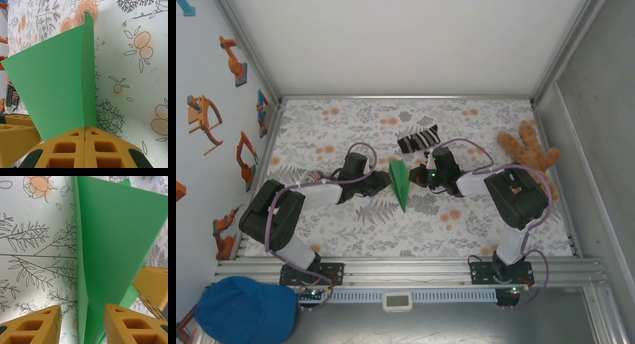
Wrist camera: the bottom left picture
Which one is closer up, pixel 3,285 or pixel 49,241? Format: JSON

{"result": "pixel 3,285"}

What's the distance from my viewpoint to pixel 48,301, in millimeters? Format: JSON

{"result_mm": 118}

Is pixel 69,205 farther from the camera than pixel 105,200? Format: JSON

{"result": true}

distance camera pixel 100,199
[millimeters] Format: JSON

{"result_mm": 99}

